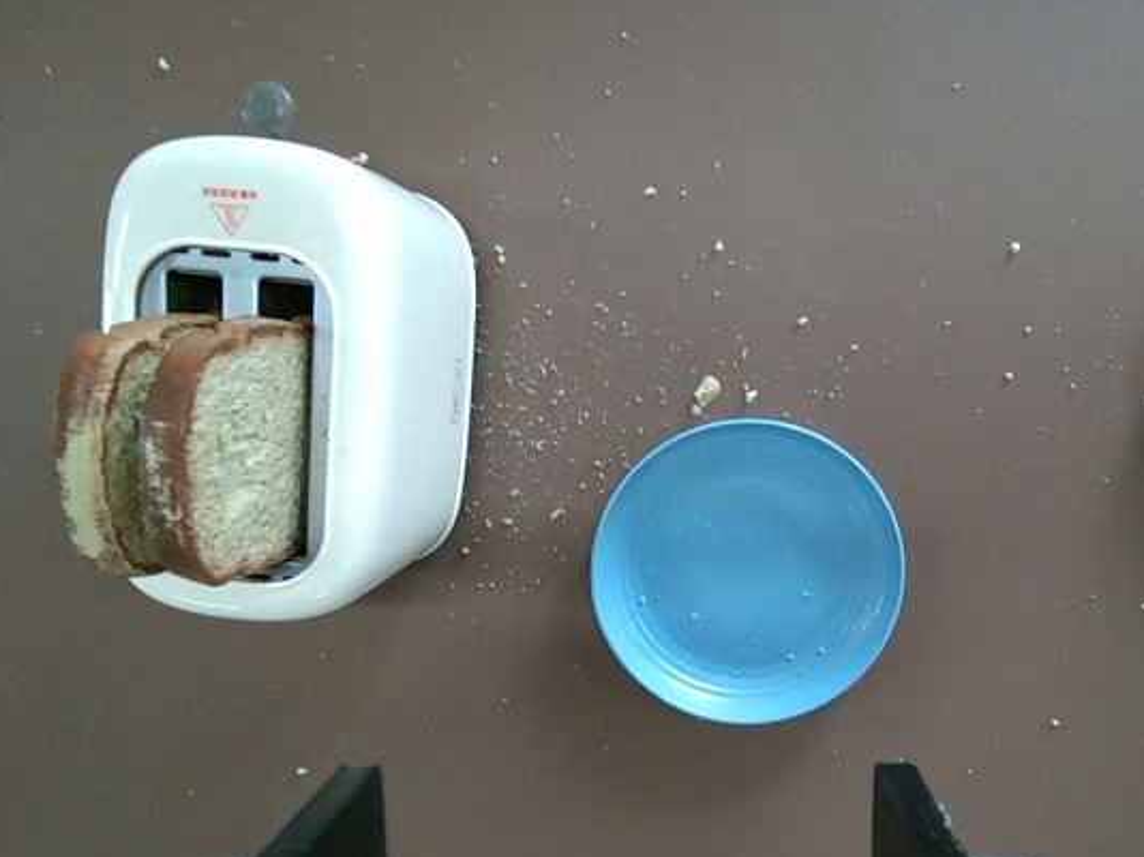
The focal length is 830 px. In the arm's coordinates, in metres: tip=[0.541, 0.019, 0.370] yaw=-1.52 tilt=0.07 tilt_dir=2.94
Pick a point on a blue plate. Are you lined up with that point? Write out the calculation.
Blue plate: at (750, 549)
Spot straight below the gripper: (678, 473)
Offset right in the image ≈ 0.045 m
Offset up in the image ≈ -0.052 m
Image right, in the arm's axes = (cos(yaw), sin(yaw)) = (cos(-1.52), sin(-1.52)) = (0.051, -0.999)
Image up, in the arm's axes = (-sin(yaw), cos(yaw)) = (0.999, 0.051)
Move = offset right · image right + offset up · image up = 0.045 · (0.051, -0.999) + (-0.052) · (0.999, 0.051) = (-0.050, -0.048) m
Target = tip + move = (0.541, 0.019) + (-0.050, -0.048) = (0.491, -0.029) m
Length of the move = √((-0.050)² + (-0.048)²) = 0.069 m
Lined up (within 0.02 m)? 0.069 ≥ 0.02, so no
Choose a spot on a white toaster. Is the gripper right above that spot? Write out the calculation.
White toaster: at (228, 223)
Spot straight below the gripper: (678, 473)
Offset right in the image ≈ -0.189 m
Offset up in the image ≈ 0.140 m
Image right, in the arm's axes = (cos(yaw), sin(yaw)) = (cos(-1.52), sin(-1.52)) = (0.051, -0.999)
Image up, in the arm's axes = (-sin(yaw), cos(yaw)) = (0.999, 0.051)
Move = offset right · image right + offset up · image up = -0.189 · (0.051, -0.999) + 0.140 · (0.999, 0.051) = (0.130, 0.196) m
Target = tip + move = (0.541, 0.019) + (0.130, 0.196) = (0.671, 0.215) m
Length of the move = √(0.130² + 0.196²) = 0.235 m
Lined up (within 0.02 m)? 0.235 ≥ 0.02, so no
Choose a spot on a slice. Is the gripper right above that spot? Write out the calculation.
Slice: at (228, 414)
Spot straight below the gripper: (678, 473)
Offset right in the image ≈ -0.171 m
Offset up in the image ≈ 0.061 m
Image right, in the arm's axes = (cos(yaw), sin(yaw)) = (cos(-1.52), sin(-1.52)) = (0.051, -0.999)
Image up, in the arm's axes = (-sin(yaw), cos(yaw)) = (0.999, 0.051)
Move = offset right · image right + offset up · image up = -0.171 · (0.051, -0.999) + 0.061 · (0.999, 0.051) = (0.052, 0.174) m
Target = tip + move = (0.541, 0.019) + (0.052, 0.174) = (0.593, 0.193) m
Length of the move = √(0.052² + 0.174²) = 0.182 m
Lined up (within 0.02 m)? 0.182 ≥ 0.02, so no
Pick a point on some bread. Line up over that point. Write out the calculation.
Bread: at (108, 371)
Spot straight below the gripper: (678, 473)
Offset right in the image ≈ -0.203 m
Offset up in the image ≈ 0.079 m
Image right, in the arm's axes = (cos(yaw), sin(yaw)) = (cos(-1.52), sin(-1.52)) = (0.051, -0.999)
Image up, in the arm's axes = (-sin(yaw), cos(yaw)) = (0.999, 0.051)
Move = offset right · image right + offset up · image up = -0.203 · (0.051, -0.999) + 0.079 · (0.999, 0.051) = (0.069, 0.207) m
Target = tip + move = (0.541, 0.019) + (0.069, 0.207) = (0.610, 0.226) m
Length of the move = √(0.069² + 0.207²) = 0.218 m
Lined up already (within 0.02 m)? 0.218 ≥ 0.02, so no
